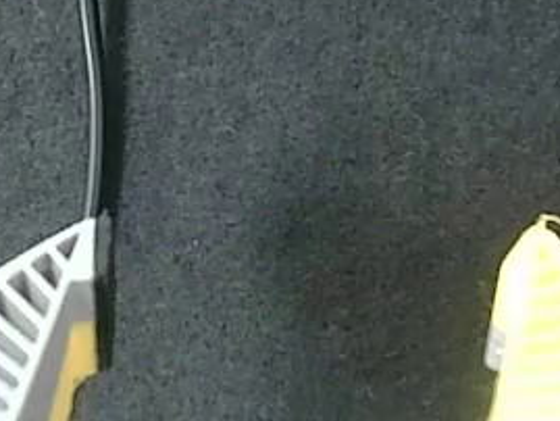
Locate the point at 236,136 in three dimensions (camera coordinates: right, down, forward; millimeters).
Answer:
(-7, -13, 164)

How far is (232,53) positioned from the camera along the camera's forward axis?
0.539 feet

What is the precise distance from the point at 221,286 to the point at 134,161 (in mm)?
27

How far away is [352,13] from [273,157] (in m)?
0.028

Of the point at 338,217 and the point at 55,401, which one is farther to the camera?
the point at 338,217

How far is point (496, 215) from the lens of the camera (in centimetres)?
15.6

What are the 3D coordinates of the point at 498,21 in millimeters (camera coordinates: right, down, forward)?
(35, -31, 157)

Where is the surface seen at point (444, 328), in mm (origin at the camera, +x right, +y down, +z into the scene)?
(25, 18, 158)

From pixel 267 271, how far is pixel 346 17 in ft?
0.147

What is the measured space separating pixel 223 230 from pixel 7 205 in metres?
0.041

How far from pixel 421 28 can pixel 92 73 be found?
0.057 meters

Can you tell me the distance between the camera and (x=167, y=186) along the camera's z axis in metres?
0.166

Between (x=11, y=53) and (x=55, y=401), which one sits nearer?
(x=55, y=401)

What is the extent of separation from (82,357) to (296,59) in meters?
0.070

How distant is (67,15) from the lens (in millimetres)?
170

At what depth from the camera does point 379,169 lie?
15.9 cm

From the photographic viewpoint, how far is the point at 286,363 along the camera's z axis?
0.162 metres

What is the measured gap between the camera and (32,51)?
171 mm

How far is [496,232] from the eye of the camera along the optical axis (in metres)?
0.156

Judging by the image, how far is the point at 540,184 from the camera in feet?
0.510
